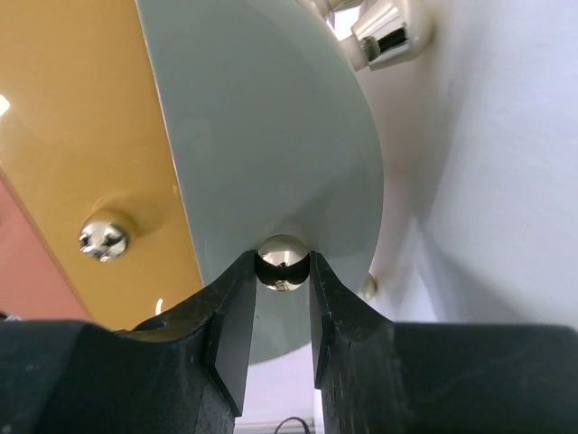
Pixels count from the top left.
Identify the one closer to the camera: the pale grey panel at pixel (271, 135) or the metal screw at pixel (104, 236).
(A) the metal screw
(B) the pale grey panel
B
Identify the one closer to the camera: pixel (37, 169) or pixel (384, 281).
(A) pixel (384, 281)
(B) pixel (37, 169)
B
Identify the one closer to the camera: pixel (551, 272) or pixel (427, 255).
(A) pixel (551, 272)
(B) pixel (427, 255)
A
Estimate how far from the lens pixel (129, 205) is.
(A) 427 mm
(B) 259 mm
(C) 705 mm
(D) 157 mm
D
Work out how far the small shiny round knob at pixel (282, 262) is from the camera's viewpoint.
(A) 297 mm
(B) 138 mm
B
